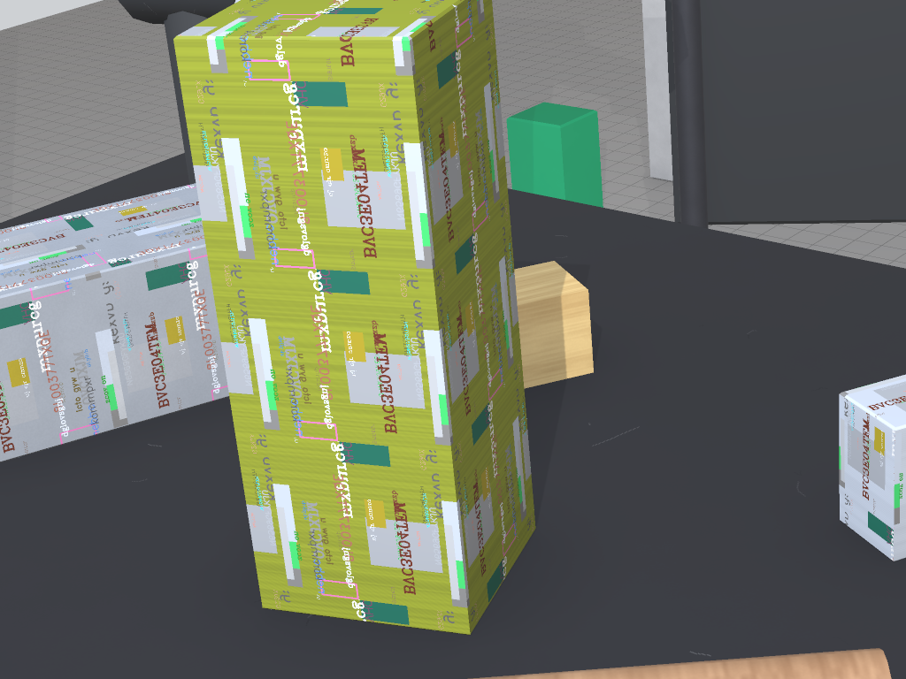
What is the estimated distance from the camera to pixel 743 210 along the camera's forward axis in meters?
1.815

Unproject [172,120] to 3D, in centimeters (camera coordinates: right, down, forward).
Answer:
(-68.7, -53.7, 440.3)

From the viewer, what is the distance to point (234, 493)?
672 mm

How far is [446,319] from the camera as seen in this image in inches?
20.95

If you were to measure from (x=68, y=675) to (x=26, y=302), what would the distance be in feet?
0.589

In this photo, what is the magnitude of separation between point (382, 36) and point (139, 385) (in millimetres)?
278

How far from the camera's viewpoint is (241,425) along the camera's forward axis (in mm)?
567

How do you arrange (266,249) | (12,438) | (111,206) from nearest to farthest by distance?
(266,249)
(12,438)
(111,206)

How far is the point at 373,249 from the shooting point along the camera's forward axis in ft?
1.717

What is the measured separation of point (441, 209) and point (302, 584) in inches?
5.56

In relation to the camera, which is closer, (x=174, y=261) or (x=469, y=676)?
(x=469, y=676)

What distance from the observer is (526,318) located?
721mm

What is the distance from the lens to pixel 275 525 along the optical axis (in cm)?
57.9

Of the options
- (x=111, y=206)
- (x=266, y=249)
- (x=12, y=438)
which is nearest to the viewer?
(x=266, y=249)

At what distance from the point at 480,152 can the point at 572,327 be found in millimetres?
191

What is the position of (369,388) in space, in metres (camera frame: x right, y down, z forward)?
(-0.025, 0.015, 0.544)

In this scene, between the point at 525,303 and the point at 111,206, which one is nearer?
the point at 525,303

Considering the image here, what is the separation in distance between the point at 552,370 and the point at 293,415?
0.198 m

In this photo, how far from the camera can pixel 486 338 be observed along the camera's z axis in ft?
1.857

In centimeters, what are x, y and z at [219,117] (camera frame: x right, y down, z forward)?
(-6.8, -6.5, 52.3)

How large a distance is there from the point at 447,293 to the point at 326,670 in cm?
12.7

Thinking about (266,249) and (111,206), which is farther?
(111,206)

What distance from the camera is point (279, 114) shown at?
1.692ft
